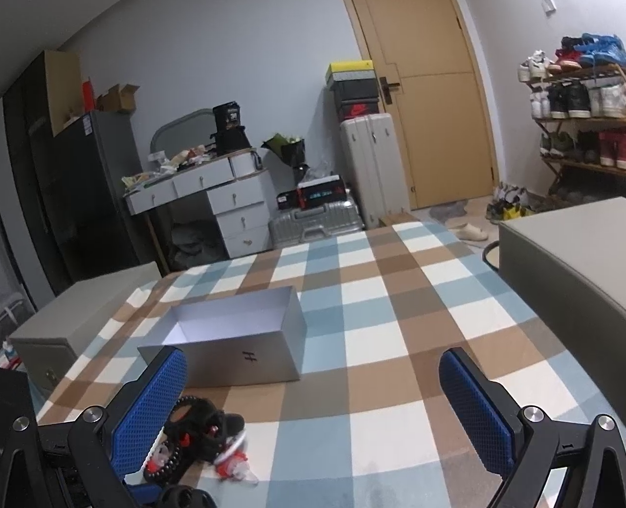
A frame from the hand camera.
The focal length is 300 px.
**Depth reading at the spot at pixel x=194, y=246 in cm? Reply in plain English.**
The estimated depth of the spot at pixel x=194, y=246 from the camera is 201.0 cm.

**Depth reading at the spot at pixel x=342, y=167 in cm? Reply in plain English.**
The estimated depth of the spot at pixel x=342, y=167 from the camera is 212.2 cm.

**Depth reading at the spot at pixel x=471, y=409 in cm? Reply in plain English.**
The estimated depth of the spot at pixel x=471, y=409 from the camera is 7.7 cm.

